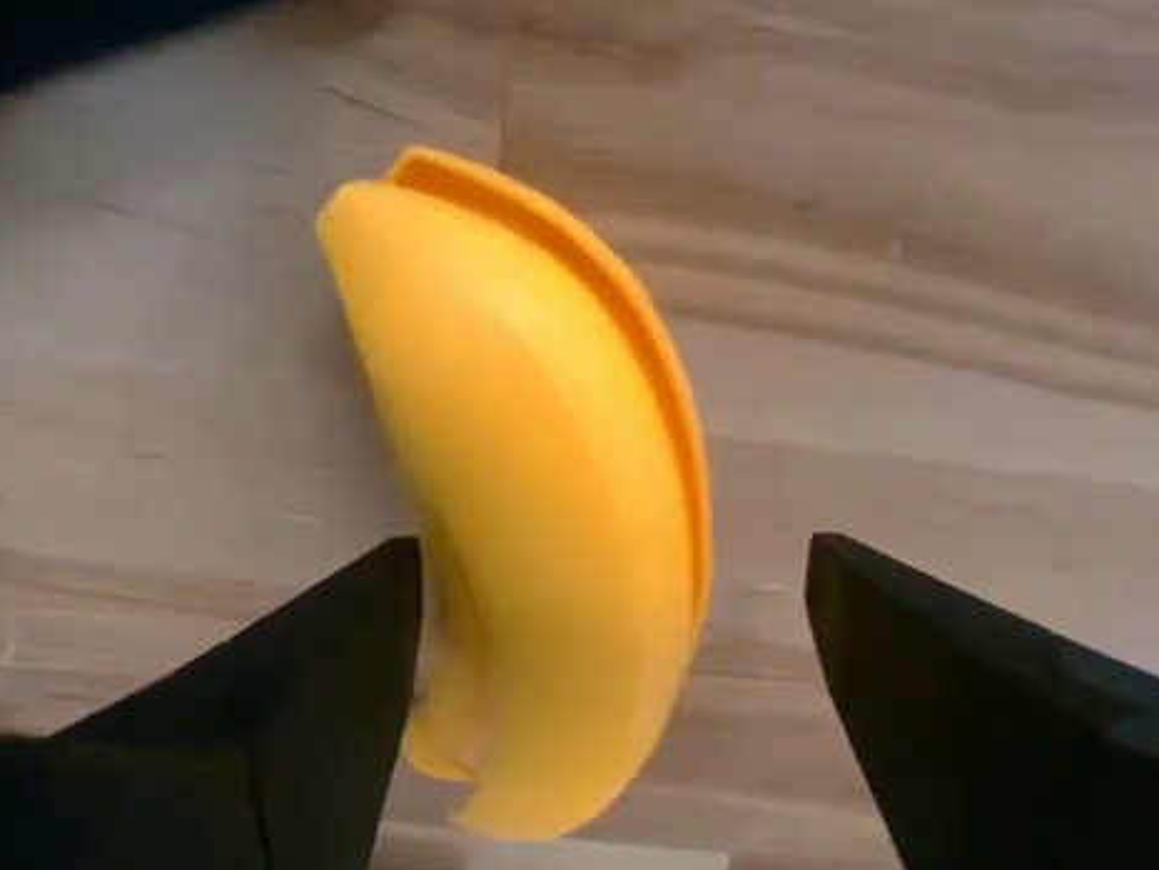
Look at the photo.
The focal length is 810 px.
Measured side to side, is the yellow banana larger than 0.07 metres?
No.

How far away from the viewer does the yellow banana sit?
Around 0.096 metres.

